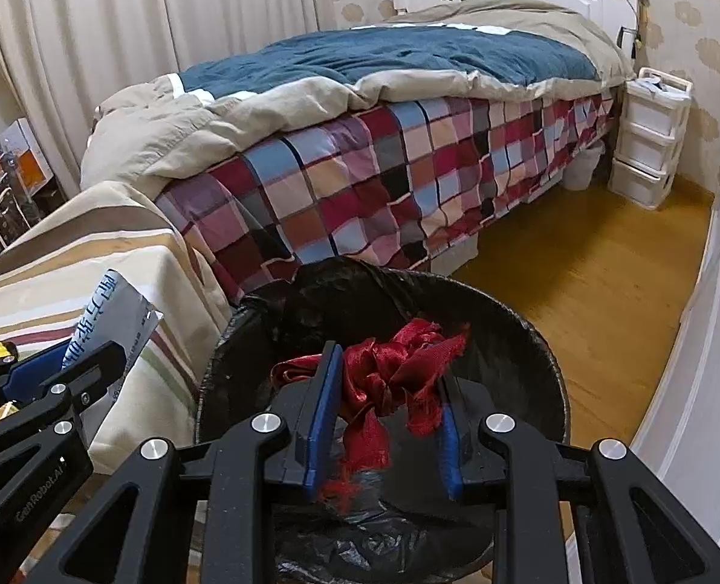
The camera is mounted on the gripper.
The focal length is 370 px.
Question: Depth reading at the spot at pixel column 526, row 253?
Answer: The z-distance from the camera to the spot at pixel column 526, row 253 is 1.161 metres.

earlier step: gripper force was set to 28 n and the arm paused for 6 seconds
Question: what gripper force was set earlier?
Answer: 28 n

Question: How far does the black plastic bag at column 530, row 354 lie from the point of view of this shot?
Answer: Looking through the camera, the black plastic bag at column 530, row 354 is about 0.262 metres away.

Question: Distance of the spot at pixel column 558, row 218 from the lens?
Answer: The range from the camera to the spot at pixel column 558, row 218 is 1.267 metres.

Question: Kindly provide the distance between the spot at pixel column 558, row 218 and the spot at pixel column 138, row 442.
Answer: The distance from the spot at pixel column 558, row 218 to the spot at pixel column 138, row 442 is 1.455 metres.

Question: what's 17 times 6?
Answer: 17 times 6 is 102.

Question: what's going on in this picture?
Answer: a gripper is holding a shiny red bunched-up piece of fabric over a bin lined with black plastic, with a bed in the background.

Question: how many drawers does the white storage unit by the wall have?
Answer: three drawers

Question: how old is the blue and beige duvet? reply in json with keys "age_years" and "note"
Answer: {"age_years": null, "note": "can't tell the duvet's age from a photo"}

